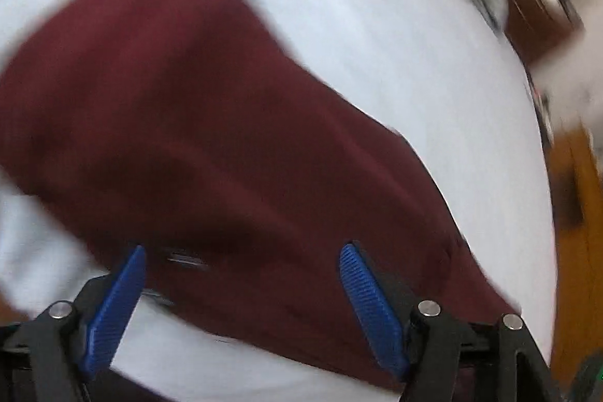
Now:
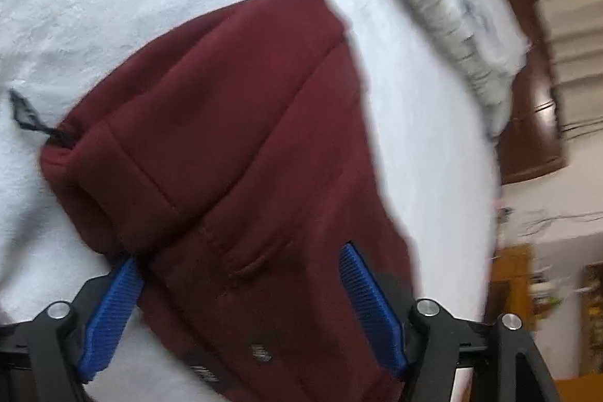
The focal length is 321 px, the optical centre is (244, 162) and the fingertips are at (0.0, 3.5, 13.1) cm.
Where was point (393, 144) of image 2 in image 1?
[352, 54]
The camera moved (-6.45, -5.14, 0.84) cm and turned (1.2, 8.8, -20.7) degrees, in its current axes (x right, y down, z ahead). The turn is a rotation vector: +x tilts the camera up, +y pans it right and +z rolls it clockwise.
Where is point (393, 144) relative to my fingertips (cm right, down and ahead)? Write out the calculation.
In image 1: (352, 54)
Lens distortion: significant, but it mostly cancels in the depth
Without the rotation = (352, 54) rotated by (-1.2, -8.8, 20.7) degrees = (328, 100)
Parallax in x = 328 - 393 = -65 px
Pixels from centre = 328 - 244 = 84 px
Depth = (focal length × move right - pixels from centre × move ahead) / parallax = (321 × (-6.45) - 84 × 0.84) / (-65) = (-2070.45 - 70.56) / (-65) = -2141.01 / (-65) = 32.9 cm
Right of the camera ≈ 16.7 cm
Down from the camera ≈ -2.0 cm
From the fingertips = (right, down, depth) - fingertips = (16.7, -2.0, 32.9) - (0.0, 3.5, 13.1) = (16.7, -5.5, 19.8) cm
If I closed now, would that point be between the fingertips? no
